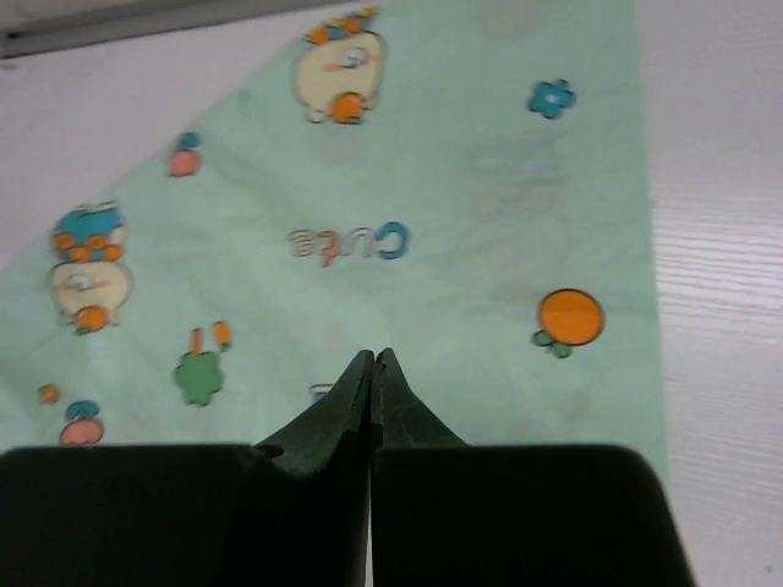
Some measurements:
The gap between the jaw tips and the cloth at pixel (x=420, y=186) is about 0.194 meters.
